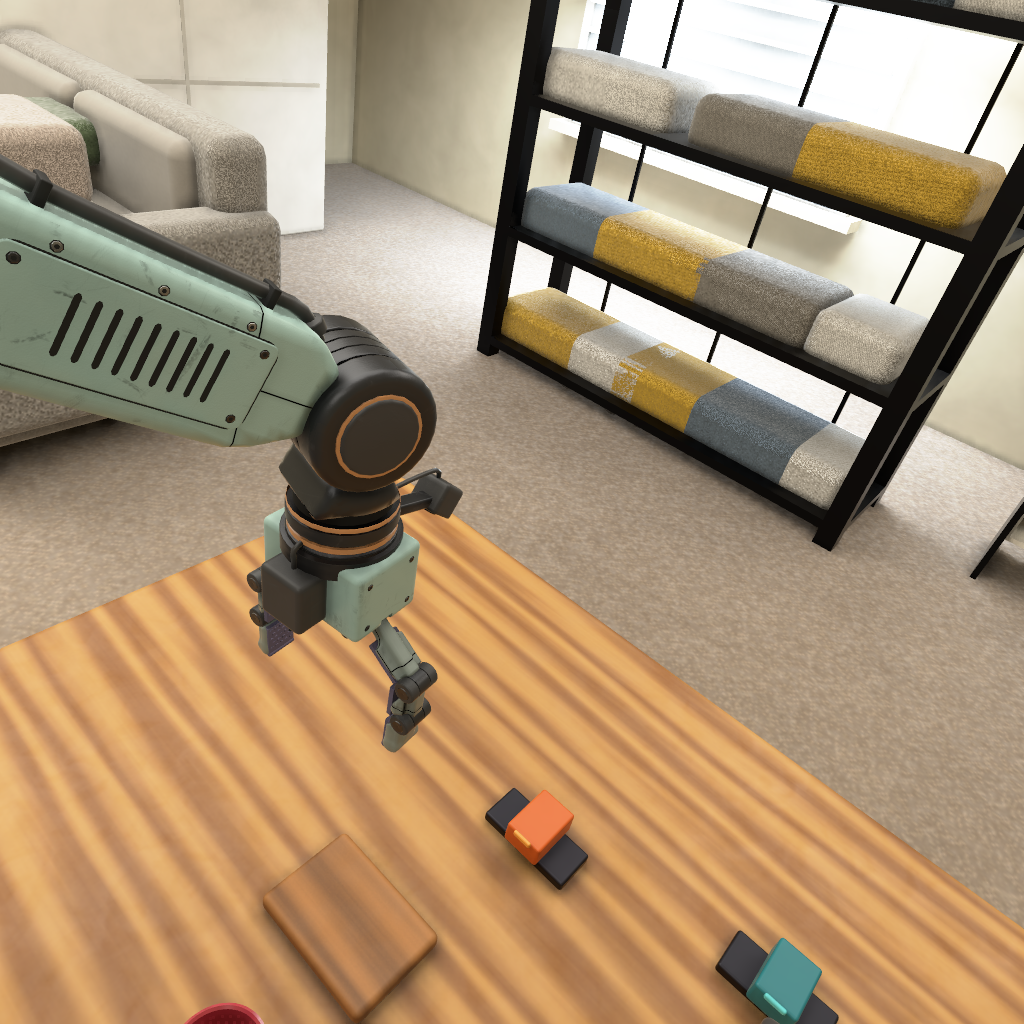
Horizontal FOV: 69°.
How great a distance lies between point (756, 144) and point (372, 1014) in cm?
244.5

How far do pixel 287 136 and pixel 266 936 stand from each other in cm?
397.0

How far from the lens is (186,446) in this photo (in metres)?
2.405

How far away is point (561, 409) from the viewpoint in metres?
3.034

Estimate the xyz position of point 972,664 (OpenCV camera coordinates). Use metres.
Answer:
(1.363, 0.452, 2.217)

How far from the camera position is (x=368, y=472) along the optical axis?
368 millimetres

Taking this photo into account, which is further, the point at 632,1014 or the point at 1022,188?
the point at 1022,188

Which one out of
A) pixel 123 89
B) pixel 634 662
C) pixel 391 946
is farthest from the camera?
pixel 123 89

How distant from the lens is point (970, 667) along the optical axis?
2205 millimetres

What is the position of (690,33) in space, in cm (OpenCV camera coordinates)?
(83.9, -225.0, 352.1)

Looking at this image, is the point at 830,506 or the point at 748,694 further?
the point at 830,506

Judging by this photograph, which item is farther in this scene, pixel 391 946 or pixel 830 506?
pixel 830 506

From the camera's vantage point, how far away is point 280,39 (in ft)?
11.478

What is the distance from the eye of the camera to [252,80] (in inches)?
137.77

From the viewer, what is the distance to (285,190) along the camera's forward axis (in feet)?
12.841

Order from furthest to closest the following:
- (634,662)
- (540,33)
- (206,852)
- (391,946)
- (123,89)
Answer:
1. (540,33)
2. (123,89)
3. (634,662)
4. (206,852)
5. (391,946)

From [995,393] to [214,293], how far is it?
376.6 cm

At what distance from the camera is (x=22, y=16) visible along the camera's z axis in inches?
108.74

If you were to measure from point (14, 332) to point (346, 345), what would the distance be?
0.140m

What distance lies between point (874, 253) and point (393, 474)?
3660 mm

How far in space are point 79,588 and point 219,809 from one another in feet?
4.621

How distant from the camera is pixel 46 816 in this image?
67.6cm

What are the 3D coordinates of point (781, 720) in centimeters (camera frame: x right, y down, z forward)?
(68.9, 53.3, 191.6)
